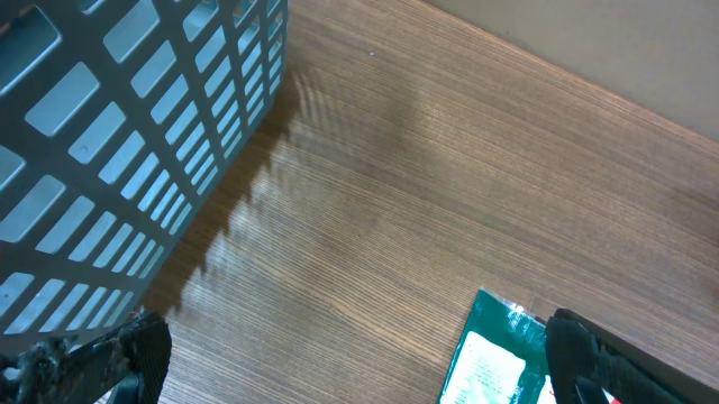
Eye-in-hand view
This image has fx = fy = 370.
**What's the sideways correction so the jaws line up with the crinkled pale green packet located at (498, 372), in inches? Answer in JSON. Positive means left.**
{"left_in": -4.6}

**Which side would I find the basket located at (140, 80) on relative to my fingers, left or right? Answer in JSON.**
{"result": "left"}

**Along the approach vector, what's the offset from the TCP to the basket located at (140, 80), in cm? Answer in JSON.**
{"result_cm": 9.4}

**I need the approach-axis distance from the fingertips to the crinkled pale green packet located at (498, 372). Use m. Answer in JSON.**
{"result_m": 0.140}

